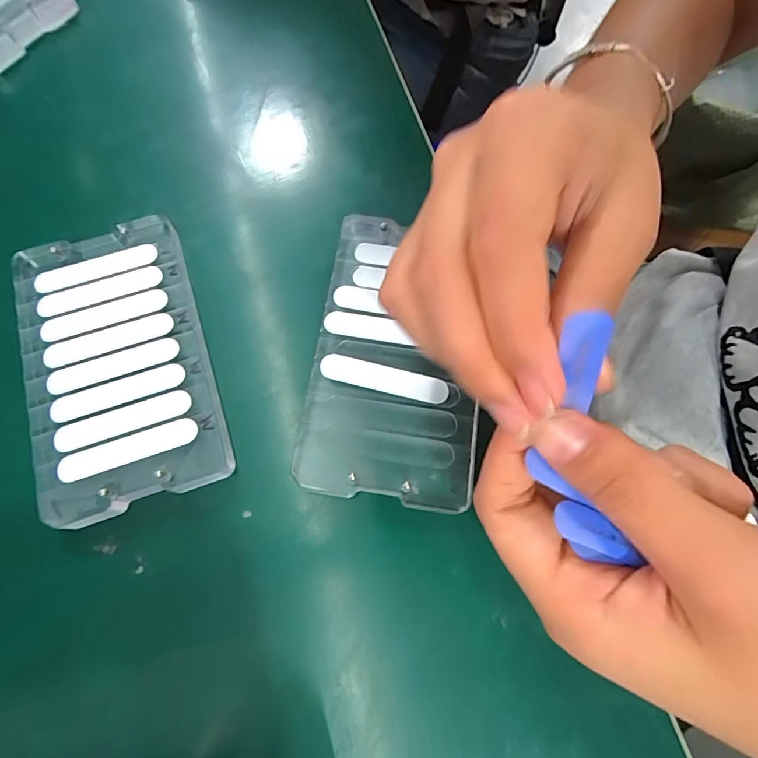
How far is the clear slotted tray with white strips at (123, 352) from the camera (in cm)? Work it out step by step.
Edges: (48, 243), (115, 517)
True size ≈ 11.9 cm
Size in pixels = √((115 − 48)² + (517 − 243)²) = 282 px
Focal length ≈ 450 px
Depth = focal length × true size ÷ size in pixels = 450 × 11.9 ÷ 282 = 19.0 cm
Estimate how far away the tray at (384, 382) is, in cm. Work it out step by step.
Edges: (388, 217), (346, 498)
True size ≈ 12.0 cm
Size in pixels = √((388 − 346)² + (498 − 217)²) = 284 px
Depth = focal length × true size ÷ size in pixels = 450 × 12.0 ÷ 284 = 19.0 cm
